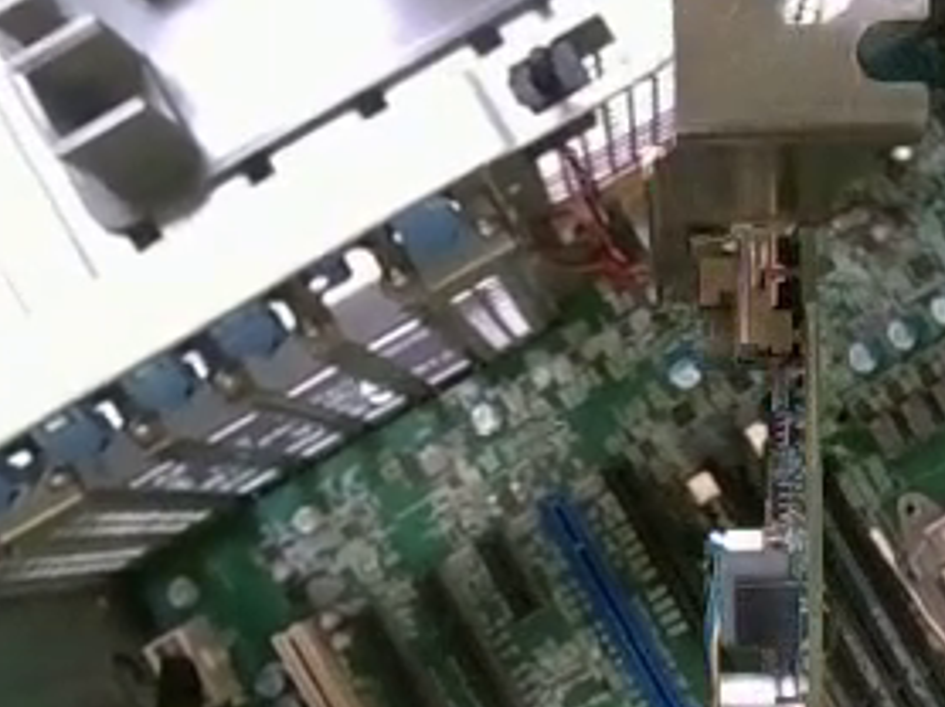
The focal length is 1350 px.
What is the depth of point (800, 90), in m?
0.135
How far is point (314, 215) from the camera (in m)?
0.230
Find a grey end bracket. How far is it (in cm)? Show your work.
Pixel: (110, 120)
Edges: (57, 33), (159, 205)
Span in the image = √((159 − 57)² + (205 − 33)²) = 200 px
True span ≈ 5.5 cm
Depth = focal length × true span / span in the image = 1350 × 5.5 / 200 = 37.1 cm
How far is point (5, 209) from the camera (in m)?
0.399
